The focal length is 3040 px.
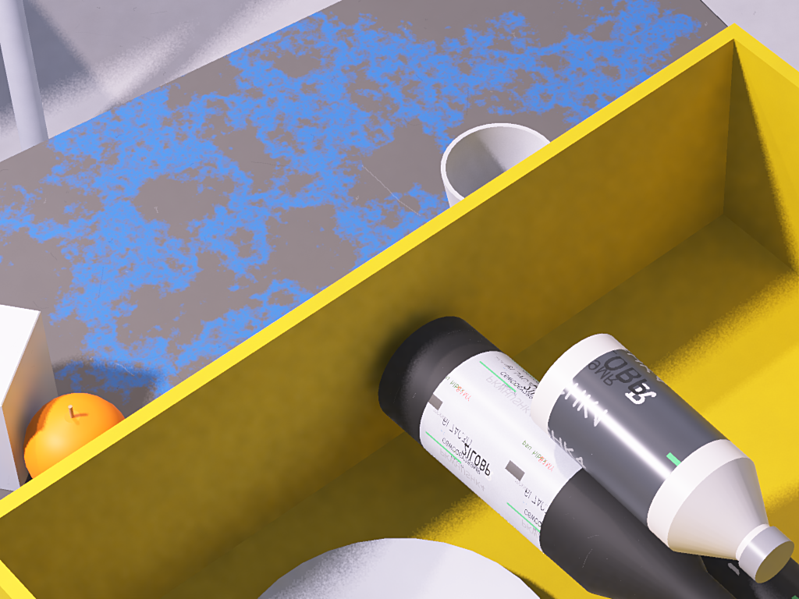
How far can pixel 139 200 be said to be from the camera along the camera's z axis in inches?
81.81

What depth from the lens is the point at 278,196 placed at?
6.808 feet

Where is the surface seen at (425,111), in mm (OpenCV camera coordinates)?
(18, -131, 2121)

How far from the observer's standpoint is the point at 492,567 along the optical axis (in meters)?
1.841

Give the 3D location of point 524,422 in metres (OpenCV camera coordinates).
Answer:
(0.074, 0.073, 1.794)

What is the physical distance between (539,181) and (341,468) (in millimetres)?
222

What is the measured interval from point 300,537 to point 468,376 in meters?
0.159

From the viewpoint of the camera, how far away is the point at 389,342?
186.2 centimetres

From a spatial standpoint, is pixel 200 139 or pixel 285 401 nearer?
pixel 285 401

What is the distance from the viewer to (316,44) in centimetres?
216.8

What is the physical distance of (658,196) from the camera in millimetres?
1973

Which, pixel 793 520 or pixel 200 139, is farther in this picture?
pixel 200 139

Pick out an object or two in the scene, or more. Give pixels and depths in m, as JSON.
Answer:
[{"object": "bottle", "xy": [658, 456], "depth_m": 1.692}]

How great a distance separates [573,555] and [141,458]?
256 millimetres

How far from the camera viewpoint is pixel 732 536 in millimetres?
1680

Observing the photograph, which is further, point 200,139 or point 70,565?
point 200,139

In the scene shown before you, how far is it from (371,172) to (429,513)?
0.965 ft

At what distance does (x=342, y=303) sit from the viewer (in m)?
1.801
